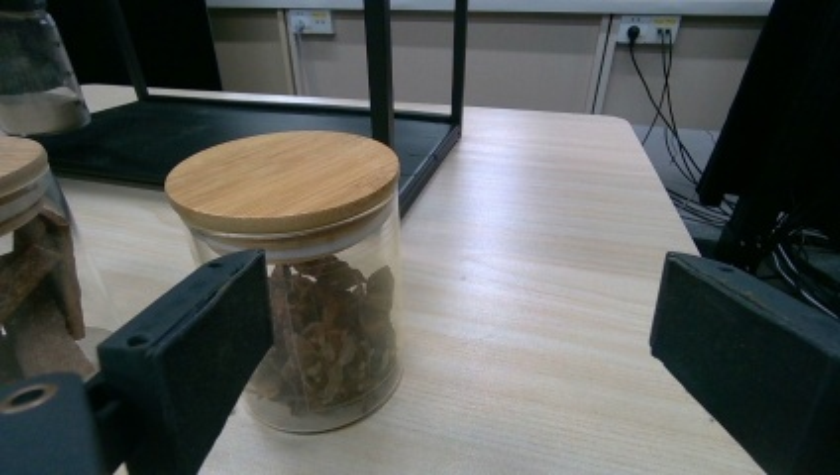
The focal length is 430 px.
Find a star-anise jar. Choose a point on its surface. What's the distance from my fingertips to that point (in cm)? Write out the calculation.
Where the fingertips would meet: pixel (453, 271), depth ≈ 11.2 cm
Star-anise jar: pixel (288, 192), depth ≈ 11.3 cm
Forward = object depth - fingertip depth = 11.3 - 11.2 = 0.1 cm
Right of the fingertips ≈ -4.3 cm
Down from the fingertips ≈ -2.1 cm
Straight-line distance = √(forward² + right² + down²) = √(0.1² + (-4.3)² + (-2.1)²) = 4.8 cm
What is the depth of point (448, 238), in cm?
26.1
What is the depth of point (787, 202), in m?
1.066
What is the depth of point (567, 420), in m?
0.153
